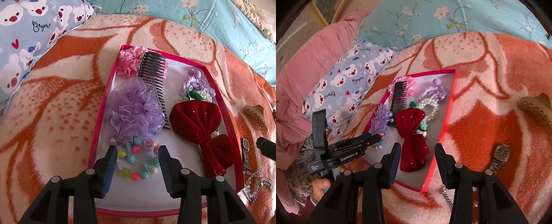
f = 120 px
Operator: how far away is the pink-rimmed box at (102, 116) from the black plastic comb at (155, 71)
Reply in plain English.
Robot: Straight line: 12 cm.
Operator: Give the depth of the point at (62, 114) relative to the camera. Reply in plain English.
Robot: Somewhere near 15 cm.
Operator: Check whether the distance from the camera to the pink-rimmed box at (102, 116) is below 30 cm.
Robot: yes
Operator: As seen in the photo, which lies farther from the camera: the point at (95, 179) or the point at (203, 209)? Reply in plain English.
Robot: The point at (203, 209), by depth.
